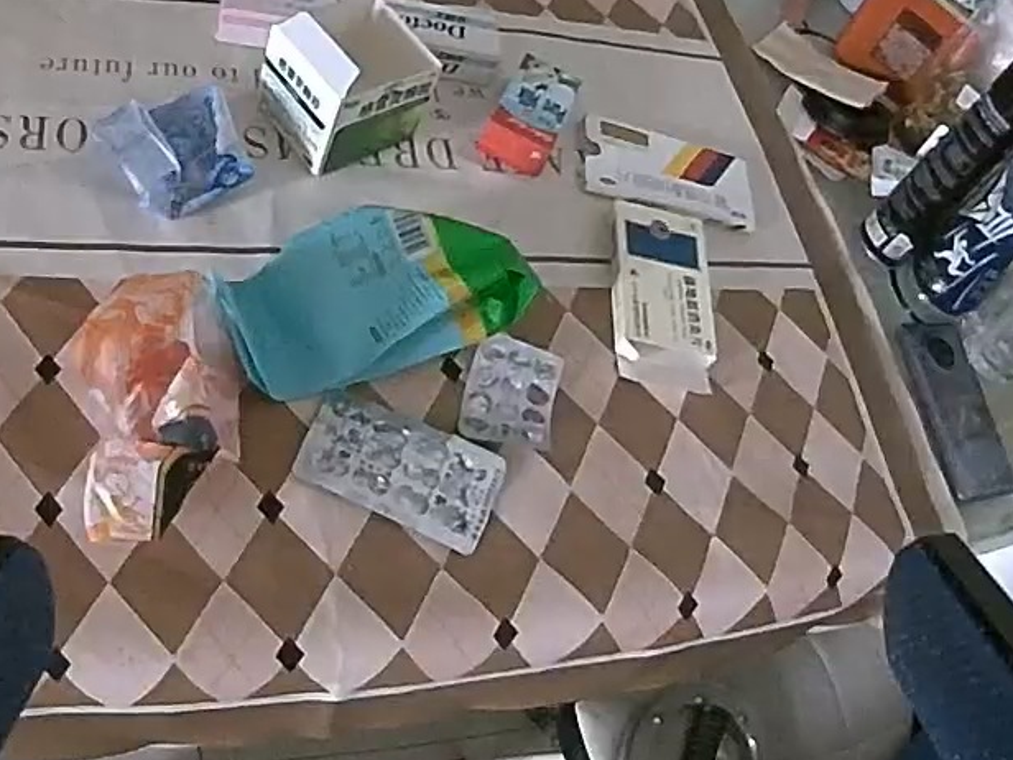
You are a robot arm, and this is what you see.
Hey, quick question: would the blue crumpled wrapper at (x=173, y=150) be too wide for the gripper if the fingers open to 4 cm? Format: JSON
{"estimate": true}
Direction in the image for moving the blue crumpled wrapper at (x=173, y=150) to the crumpled orange wrapper at (x=142, y=387)? Answer up or down. Format: JSON
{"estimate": "down"}
Give the horizontal direction the crumpled orange wrapper at (x=142, y=387) has to move in to be centred in the image. Format: JSON
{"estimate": "right"}
